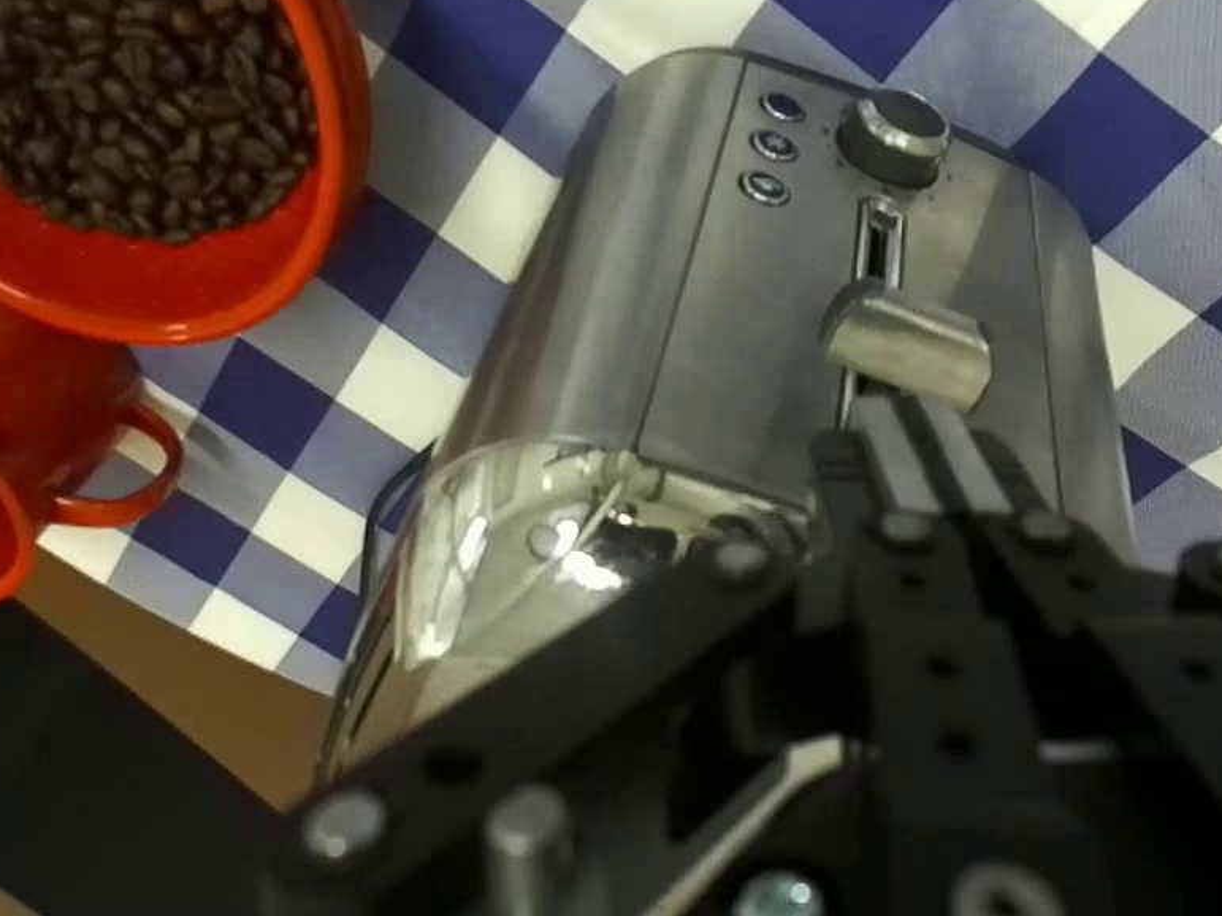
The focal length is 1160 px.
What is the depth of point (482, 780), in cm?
8.9
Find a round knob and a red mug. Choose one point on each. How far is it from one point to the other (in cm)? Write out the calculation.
Round knob: pixel (896, 140), depth ≈ 28.2 cm
Red mug: pixel (5, 395), depth ≈ 37.9 cm
Offset in the image plane ≈ 28.1 cm
Depth offset = 37.9 − 28.2 = 9.7 cm
Total distance = √(offset in the image plane² + depth offset²) = √(28.1² + 9.7²) = 29.7 cm
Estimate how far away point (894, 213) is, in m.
0.278
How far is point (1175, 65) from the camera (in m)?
0.318
